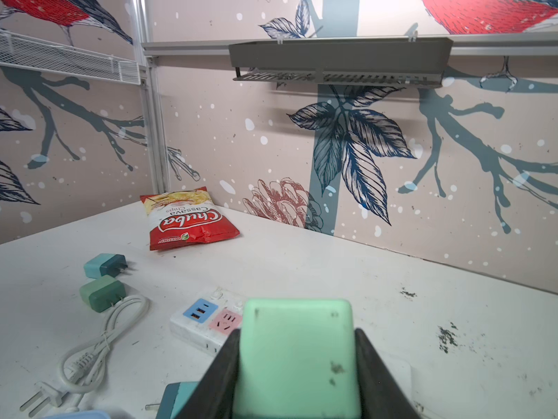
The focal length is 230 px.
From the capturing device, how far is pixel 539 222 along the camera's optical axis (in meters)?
0.439

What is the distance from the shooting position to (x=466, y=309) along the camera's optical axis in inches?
15.17

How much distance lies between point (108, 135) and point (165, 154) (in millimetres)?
167

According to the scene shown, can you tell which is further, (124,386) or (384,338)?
(384,338)

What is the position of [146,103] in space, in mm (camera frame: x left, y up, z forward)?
(421, 319, 788)

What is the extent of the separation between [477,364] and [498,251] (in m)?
0.310

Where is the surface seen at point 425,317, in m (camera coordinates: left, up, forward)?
(-0.242, -0.166, 0.370)

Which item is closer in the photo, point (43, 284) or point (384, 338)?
point (384, 338)

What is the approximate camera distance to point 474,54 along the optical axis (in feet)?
1.268

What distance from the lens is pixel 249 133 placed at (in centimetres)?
69.7

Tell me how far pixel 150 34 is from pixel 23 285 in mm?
692

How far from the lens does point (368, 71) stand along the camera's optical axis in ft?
1.228

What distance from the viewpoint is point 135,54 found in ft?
2.413

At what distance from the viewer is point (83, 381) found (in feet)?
0.907

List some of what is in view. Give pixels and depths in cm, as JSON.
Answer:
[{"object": "plug", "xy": [296, 357], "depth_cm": 7.7}]

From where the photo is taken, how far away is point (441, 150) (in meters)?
0.491

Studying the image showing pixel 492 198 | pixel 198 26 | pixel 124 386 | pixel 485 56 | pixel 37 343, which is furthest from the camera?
pixel 198 26

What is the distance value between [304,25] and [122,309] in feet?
2.129
